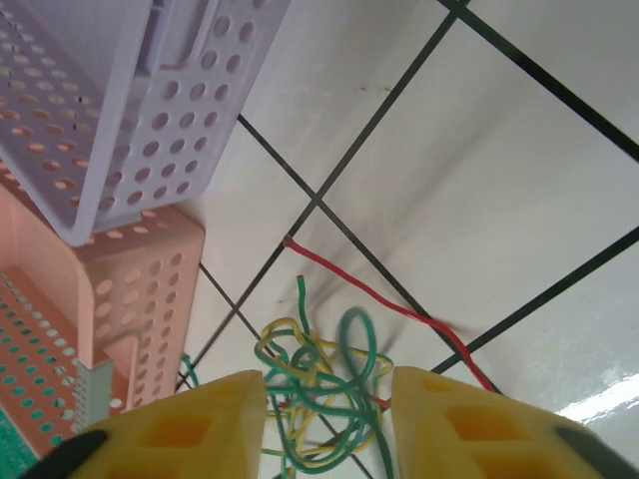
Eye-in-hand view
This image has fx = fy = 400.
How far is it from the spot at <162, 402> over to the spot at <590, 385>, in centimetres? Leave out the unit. 15.8
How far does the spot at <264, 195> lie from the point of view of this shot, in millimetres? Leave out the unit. 218
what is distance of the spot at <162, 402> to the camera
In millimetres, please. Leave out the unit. 73
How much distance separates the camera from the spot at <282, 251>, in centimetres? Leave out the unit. 22.1
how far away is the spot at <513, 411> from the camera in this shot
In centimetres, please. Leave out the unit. 6.8
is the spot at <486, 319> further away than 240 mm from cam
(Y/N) N
